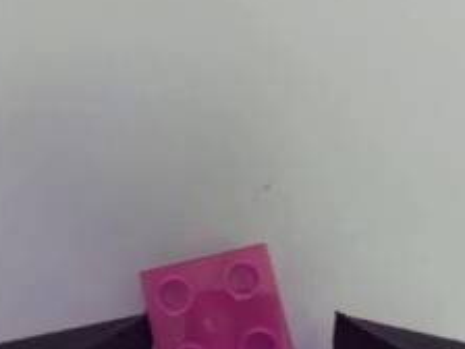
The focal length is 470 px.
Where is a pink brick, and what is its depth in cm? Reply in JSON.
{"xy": [210, 296], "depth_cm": 11.2}
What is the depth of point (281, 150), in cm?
14.2
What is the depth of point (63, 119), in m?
0.14
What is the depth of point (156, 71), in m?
0.15
